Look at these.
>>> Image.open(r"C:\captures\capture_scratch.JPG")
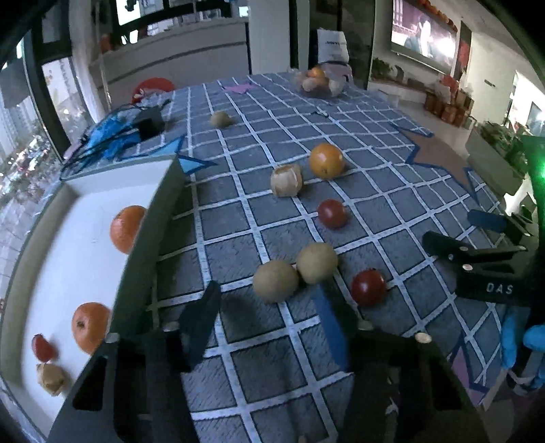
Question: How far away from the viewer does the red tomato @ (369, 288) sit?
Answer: Looks like 11.2 centimetres.

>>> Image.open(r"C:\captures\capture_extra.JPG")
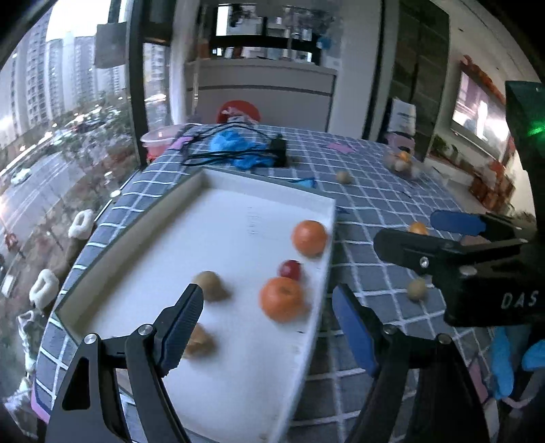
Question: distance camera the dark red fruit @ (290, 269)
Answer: Roughly 19.0 centimetres from the viewpoint.

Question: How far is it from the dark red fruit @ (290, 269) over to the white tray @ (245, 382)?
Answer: They're about 10.6 centimetres apart.

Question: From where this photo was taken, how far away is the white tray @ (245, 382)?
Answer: About 12.8 centimetres.

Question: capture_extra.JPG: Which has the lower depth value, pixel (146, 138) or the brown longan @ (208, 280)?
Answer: The brown longan @ (208, 280).

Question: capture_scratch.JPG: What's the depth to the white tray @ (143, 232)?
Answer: The camera is 12.5 centimetres from the white tray @ (143, 232).

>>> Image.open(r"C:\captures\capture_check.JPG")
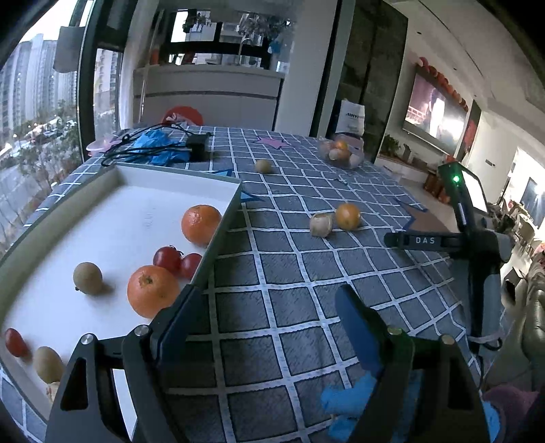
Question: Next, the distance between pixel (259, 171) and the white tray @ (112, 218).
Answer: That's roughly 24.4 centimetres.

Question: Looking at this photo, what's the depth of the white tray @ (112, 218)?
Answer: Roughly 19.6 centimetres from the viewpoint.

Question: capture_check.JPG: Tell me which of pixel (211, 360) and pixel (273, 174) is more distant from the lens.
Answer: pixel (273, 174)

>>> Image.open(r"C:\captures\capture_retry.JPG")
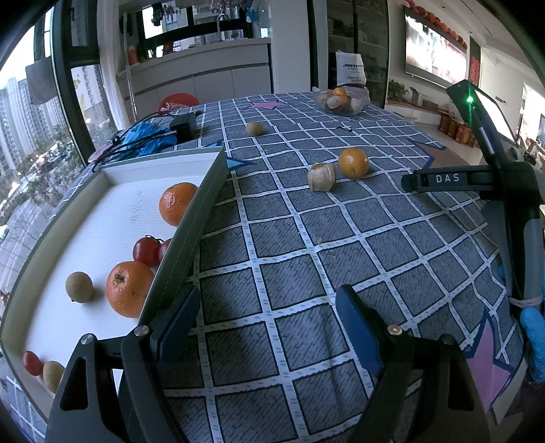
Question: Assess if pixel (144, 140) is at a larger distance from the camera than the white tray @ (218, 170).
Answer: Yep

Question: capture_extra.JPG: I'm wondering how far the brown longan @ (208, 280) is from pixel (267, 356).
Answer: It's about 7.9 centimetres.

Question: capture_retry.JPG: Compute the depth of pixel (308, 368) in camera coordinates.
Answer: Its depth is about 9.5 centimetres.

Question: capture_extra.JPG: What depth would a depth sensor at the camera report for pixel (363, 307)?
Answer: The depth is 8.5 centimetres.

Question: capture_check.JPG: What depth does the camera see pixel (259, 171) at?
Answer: 35.1 centimetres.

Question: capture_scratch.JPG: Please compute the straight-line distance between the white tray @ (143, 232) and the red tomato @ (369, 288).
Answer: Somewhere around 14.9 centimetres.

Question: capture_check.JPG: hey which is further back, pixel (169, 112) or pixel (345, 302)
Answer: pixel (169, 112)

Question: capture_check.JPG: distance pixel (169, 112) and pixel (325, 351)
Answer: Straight line: 143.6 centimetres.

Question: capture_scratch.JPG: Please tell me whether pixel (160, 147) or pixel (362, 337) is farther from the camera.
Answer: Pixel (160, 147) lies farther out.

